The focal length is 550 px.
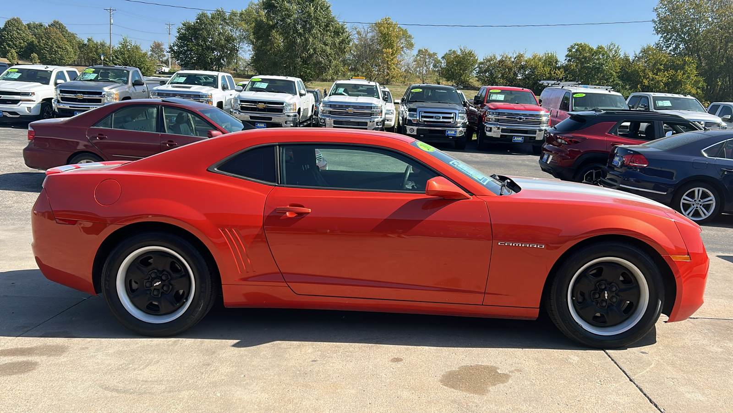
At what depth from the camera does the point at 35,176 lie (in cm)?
1007

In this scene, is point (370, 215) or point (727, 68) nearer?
point (370, 215)

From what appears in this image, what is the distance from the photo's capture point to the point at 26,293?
465 cm

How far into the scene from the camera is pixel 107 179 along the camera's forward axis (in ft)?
12.9

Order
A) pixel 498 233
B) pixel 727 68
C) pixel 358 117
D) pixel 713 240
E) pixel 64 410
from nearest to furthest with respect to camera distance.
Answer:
pixel 64 410
pixel 498 233
pixel 713 240
pixel 358 117
pixel 727 68

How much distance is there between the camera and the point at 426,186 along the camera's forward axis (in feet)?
12.2

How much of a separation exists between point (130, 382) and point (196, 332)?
2.58 feet

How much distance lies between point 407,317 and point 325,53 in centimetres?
4809

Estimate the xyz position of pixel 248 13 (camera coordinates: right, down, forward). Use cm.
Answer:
(-1718, -2810, 7975)

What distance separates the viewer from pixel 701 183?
27.6 feet

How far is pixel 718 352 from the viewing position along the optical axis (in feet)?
12.7

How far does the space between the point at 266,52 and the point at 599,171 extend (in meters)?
45.9

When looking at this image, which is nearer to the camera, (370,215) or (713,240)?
(370,215)

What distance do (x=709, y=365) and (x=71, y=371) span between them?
13.6 ft

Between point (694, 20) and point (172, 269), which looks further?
point (694, 20)

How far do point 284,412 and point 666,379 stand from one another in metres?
2.39

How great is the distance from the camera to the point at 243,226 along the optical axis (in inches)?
149

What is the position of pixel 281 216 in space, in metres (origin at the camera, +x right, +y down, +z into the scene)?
(-0.59, 0.07, 3.77)

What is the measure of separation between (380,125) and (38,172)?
9903 mm

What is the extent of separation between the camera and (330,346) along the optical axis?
3.80 m

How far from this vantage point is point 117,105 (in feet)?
29.2

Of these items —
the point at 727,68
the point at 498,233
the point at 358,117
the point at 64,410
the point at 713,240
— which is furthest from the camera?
the point at 727,68

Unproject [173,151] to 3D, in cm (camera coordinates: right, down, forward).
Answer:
(-144, -41, 409)
